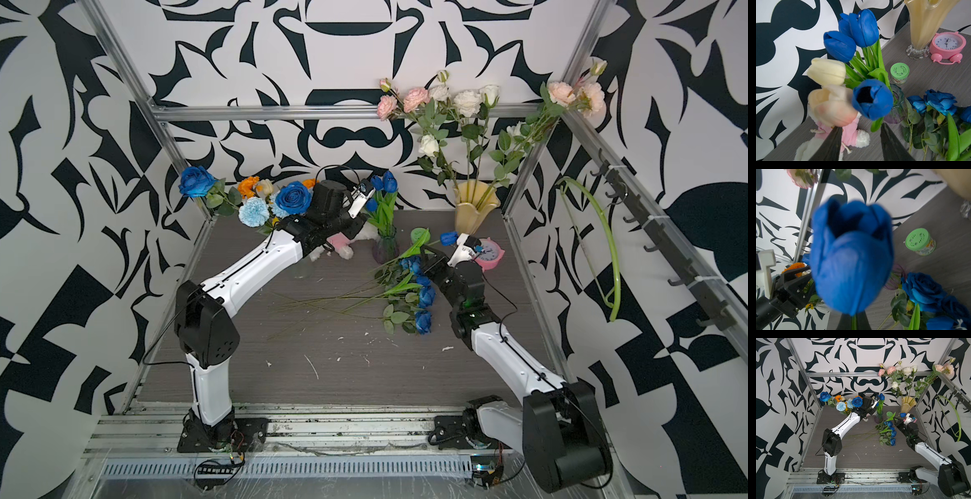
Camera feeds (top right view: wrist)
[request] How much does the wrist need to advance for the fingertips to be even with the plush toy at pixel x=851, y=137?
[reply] 11 centimetres
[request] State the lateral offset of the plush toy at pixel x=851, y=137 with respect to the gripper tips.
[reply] 3 centimetres left
